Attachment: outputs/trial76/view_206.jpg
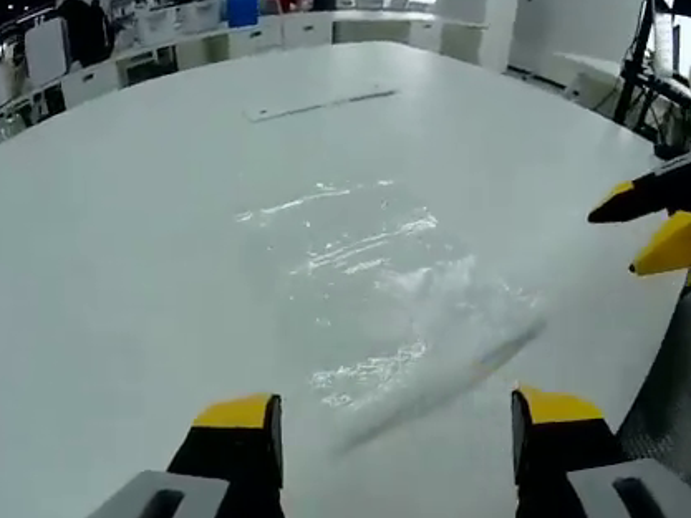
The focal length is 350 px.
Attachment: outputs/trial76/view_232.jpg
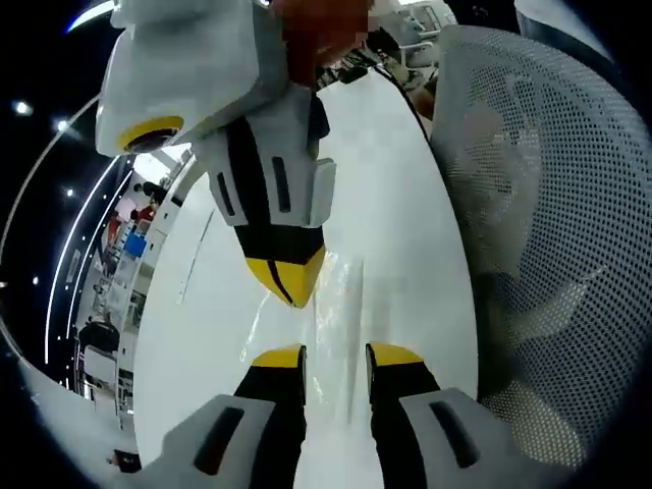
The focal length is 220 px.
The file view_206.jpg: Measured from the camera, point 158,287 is 10.2 inches away.
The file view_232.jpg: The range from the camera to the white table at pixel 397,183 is 9.9 inches.
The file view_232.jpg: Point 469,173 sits 7.0 inches from the camera.
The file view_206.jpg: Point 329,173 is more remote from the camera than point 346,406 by 7.6 inches.
